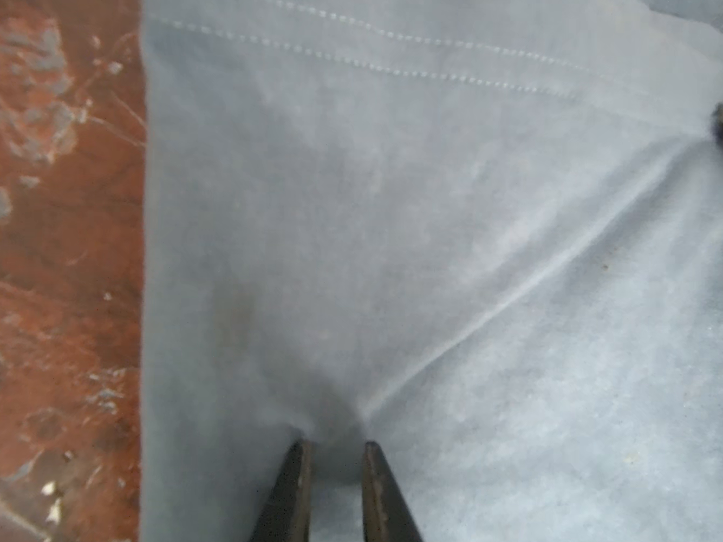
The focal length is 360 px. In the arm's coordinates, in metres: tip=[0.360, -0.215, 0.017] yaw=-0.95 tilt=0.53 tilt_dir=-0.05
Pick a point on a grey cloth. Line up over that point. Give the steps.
Grey cloth: pixel (461, 230)
Going straight down, the gripper lands at: (328, 463)
Gap right in the picture ~ 0.032 m
Gap up in the picture ~ 0.057 m
Picture right, in the arm's axes = (cos(yaw), sin(yaw)) = (cos(-0.95), sin(-0.95)) = (0.582, -0.813)
Picture up, in the arm's axes = (-sin(yaw), cos(yaw)) = (0.813, 0.582)
Move = gap right * picture right + gap up * picture up = 0.032 * (0.582, -0.813) + 0.057 * (0.813, 0.582) = (0.065, 0.007) m
Target = tip + move = (0.360, -0.215) + (0.065, 0.007) = (0.425, -0.208) m
Length of the move = sqrt(0.065**2 + 0.007**2) = 0.065 m
Lined up before the move (within 0.02 m)? 0.065 >= 0.02, so no
